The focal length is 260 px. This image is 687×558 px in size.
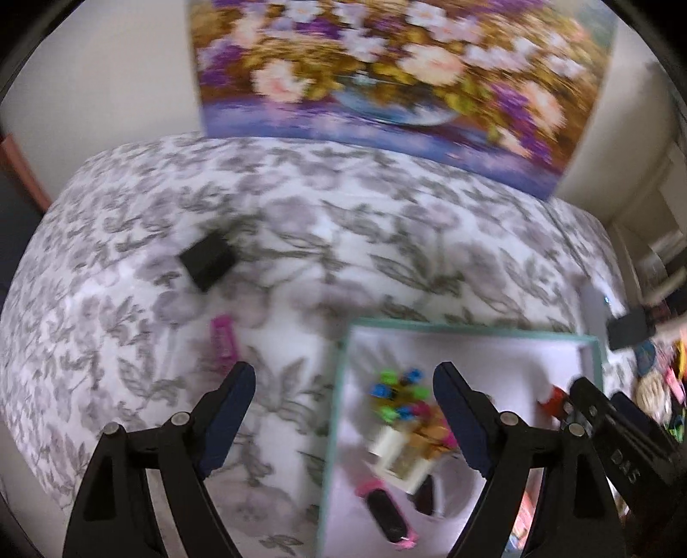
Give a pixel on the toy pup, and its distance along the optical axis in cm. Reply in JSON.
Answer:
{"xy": [423, 429], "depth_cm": 14.5}

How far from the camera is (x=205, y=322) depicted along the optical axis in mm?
224

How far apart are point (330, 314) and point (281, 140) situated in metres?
0.287

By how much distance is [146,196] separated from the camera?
11.76 inches

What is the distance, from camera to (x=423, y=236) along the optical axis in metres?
0.268

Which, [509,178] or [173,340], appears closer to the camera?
[173,340]

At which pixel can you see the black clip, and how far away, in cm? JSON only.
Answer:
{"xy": [208, 260], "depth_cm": 22.1}

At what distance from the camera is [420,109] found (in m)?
0.271

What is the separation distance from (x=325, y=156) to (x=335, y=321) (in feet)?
0.765

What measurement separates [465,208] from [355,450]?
287 millimetres

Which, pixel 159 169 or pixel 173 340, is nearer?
pixel 173 340

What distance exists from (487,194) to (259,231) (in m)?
0.300

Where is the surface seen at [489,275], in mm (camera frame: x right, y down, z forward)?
(158, -21, 252)

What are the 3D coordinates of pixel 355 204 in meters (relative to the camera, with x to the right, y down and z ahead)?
(0.014, -0.102, 0.284)

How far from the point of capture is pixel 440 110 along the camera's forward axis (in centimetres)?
26.4

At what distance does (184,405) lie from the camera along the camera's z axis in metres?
0.190

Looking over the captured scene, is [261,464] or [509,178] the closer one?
[261,464]

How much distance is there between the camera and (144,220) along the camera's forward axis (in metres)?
0.278

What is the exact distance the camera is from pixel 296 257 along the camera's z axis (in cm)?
25.0

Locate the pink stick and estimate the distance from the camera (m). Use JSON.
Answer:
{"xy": [223, 341], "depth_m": 0.208}
